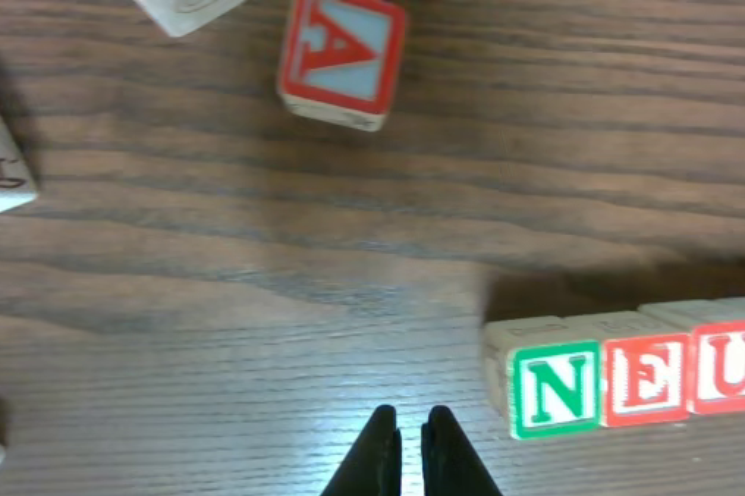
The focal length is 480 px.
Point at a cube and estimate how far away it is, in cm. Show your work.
Pixel: (342, 59)
Edge pixels: (283, 49), (397, 70)
Apparent size = √((397 - 283)² + (70 - 49)²) = 116 px
Real size ≈ 3.0 cm
Distance from the camera = focal length · real size / apparent size = 480 · 3.0 / 116 = 12.4 cm
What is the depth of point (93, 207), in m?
0.149
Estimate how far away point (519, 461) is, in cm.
18.2
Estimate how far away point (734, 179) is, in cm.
17.8
